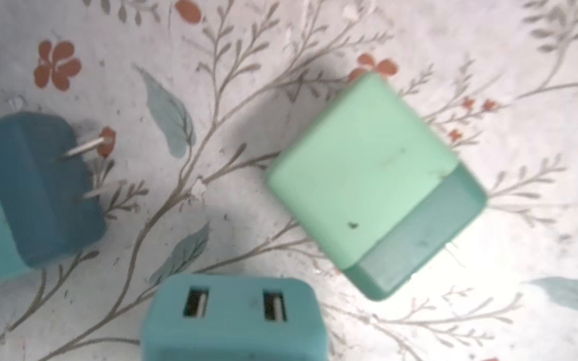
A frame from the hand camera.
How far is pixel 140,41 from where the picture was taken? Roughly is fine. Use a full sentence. The z-distance from the camera to pixel 140,41 is 4 in.
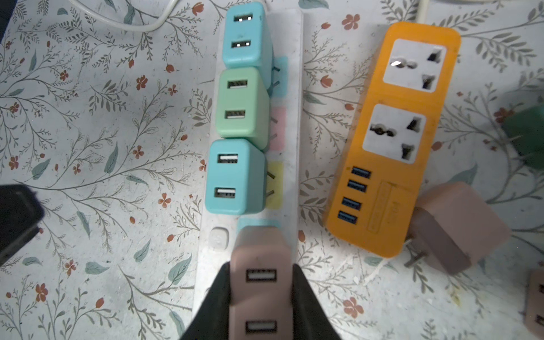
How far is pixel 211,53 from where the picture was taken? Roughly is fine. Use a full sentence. The z-distance from the camera to pixel 211,53 is 8 in.
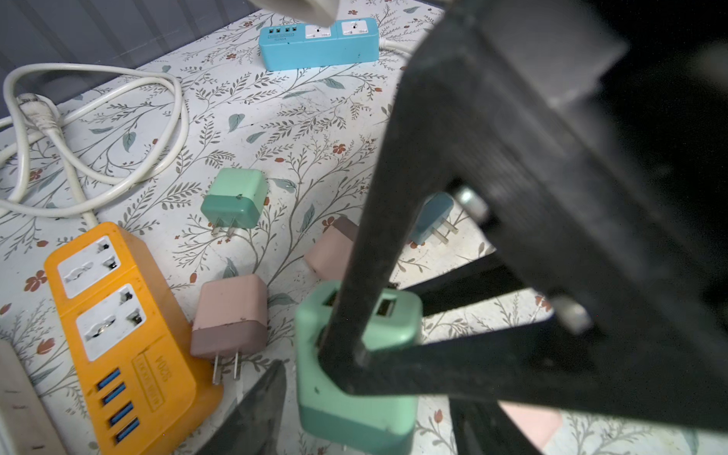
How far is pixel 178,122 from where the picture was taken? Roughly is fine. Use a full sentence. The z-distance from the camera to pixel 178,122 is 12 in.
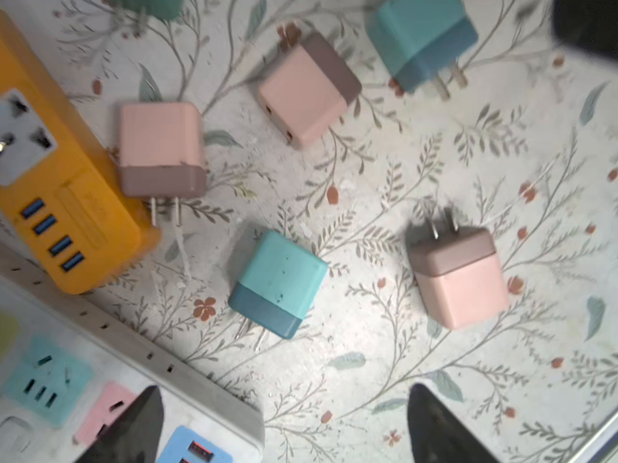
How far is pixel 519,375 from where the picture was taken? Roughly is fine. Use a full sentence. The z-distance from the camera to pixel 519,375 is 9 in.
